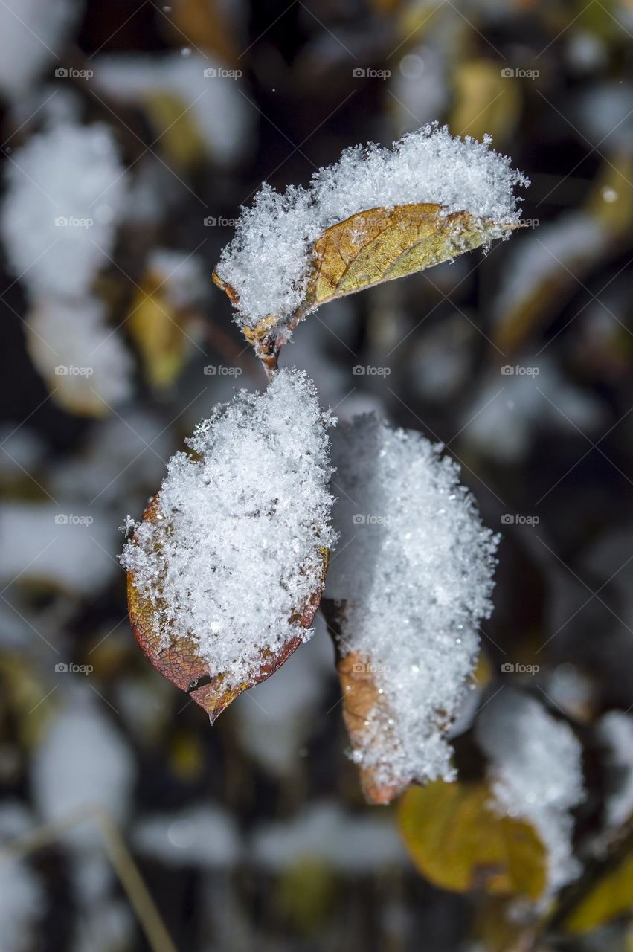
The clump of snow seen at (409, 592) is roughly 0.019 metres across.
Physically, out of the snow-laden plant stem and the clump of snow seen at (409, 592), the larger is the snow-laden plant stem.
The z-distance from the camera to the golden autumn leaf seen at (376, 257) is 0.079 metres.
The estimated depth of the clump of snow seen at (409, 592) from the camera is 0.100 metres.
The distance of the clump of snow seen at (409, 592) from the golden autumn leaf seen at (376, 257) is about 0.040 metres.
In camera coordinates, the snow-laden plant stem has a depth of 0.082 metres.
